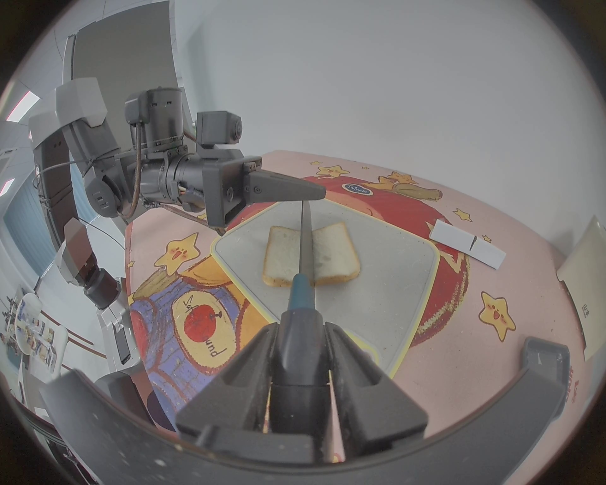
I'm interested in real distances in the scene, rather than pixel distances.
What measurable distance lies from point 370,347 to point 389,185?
32.1 centimetres

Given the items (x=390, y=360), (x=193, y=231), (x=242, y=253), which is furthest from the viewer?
(x=193, y=231)

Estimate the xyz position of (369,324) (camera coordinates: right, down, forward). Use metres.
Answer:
(0.058, 0.071, 0.127)

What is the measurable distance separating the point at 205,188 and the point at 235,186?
0.027 m

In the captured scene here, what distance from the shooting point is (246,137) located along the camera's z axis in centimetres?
66.6

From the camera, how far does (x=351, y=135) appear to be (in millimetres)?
405

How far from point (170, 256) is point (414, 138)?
558mm

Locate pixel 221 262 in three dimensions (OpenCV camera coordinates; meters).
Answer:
(-0.102, 0.026, 0.195)

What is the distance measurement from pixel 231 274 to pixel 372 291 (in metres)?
0.155

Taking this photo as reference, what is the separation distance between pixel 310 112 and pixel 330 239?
1.534 feet

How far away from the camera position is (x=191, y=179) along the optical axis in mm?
124

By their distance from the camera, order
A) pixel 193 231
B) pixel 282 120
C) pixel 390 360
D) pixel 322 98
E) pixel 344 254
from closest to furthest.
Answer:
1. pixel 390 360
2. pixel 344 254
3. pixel 193 231
4. pixel 322 98
5. pixel 282 120

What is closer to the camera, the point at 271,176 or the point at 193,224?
the point at 271,176

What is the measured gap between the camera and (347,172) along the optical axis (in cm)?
38.1

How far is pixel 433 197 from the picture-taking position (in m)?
0.279

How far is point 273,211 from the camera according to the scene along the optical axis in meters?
0.268

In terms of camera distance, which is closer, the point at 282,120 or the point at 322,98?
the point at 322,98

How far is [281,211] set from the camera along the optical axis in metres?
0.266

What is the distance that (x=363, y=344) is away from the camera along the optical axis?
116mm

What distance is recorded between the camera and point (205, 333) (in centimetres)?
13.3

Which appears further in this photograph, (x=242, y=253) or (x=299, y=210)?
(x=299, y=210)

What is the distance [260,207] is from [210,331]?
212mm

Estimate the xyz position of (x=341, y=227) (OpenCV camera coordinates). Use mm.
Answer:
(49, -19, 205)
